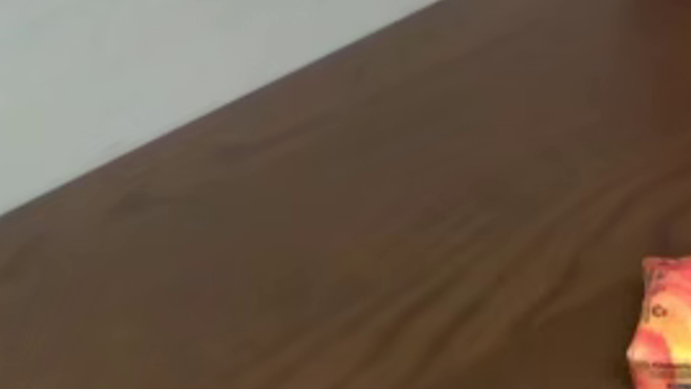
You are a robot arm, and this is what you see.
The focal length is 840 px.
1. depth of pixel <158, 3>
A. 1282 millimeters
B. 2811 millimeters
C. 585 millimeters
C.
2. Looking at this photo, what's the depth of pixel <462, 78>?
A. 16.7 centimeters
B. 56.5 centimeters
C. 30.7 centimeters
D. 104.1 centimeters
B.
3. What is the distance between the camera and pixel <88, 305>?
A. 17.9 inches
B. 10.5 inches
A.
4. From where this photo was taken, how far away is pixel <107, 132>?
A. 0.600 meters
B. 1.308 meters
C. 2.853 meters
A.
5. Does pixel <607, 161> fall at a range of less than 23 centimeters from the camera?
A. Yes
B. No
B.
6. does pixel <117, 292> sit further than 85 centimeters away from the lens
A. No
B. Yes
A.
